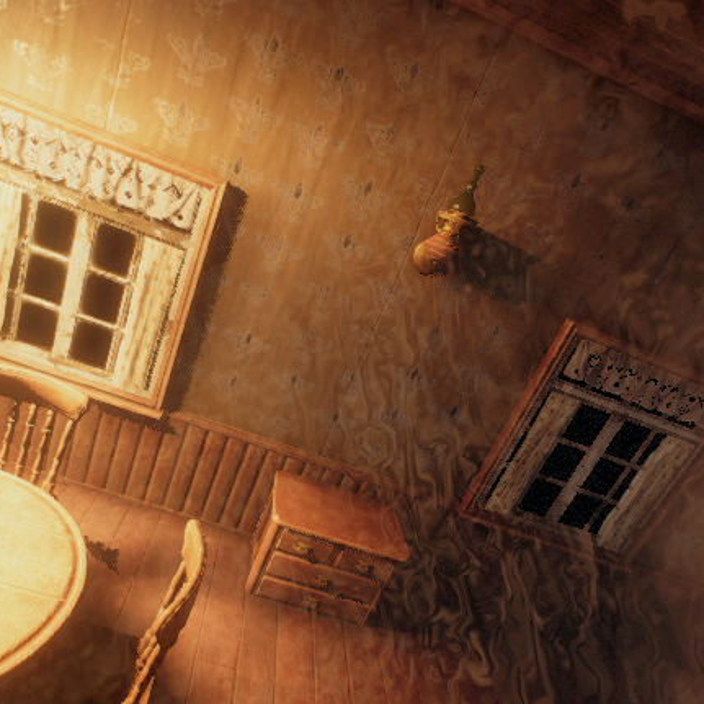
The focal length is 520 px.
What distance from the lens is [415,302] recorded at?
369 cm

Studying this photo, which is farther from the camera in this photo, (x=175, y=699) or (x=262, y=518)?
(x=262, y=518)

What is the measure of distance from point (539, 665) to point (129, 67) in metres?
5.03

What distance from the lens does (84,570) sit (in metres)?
2.07

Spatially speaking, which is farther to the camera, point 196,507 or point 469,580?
point 469,580

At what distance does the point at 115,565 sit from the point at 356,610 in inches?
66.9

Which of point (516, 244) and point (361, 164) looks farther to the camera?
point (516, 244)

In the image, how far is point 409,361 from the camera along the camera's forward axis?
3.80 m

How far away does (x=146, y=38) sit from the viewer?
10.2ft

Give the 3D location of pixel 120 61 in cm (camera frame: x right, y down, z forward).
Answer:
(-134, -164, 311)

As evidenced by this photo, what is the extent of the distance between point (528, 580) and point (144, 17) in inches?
191

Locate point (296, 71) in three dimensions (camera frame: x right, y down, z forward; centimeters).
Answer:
(-34, -159, 323)

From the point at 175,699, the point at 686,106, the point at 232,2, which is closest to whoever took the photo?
the point at 175,699

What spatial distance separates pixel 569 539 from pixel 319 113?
12.1ft

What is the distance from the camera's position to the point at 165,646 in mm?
1629

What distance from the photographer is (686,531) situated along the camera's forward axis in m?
4.48

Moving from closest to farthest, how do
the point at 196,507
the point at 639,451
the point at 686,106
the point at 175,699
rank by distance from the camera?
1. the point at 175,699
2. the point at 686,106
3. the point at 196,507
4. the point at 639,451

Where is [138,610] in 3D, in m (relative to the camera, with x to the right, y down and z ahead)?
(-1.31, 1.58, 2.91)

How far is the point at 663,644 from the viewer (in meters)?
4.61

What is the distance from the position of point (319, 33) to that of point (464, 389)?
240cm

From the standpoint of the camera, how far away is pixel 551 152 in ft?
11.6

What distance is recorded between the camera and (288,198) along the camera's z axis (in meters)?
3.41

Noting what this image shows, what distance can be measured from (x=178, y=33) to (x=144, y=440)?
2557 mm
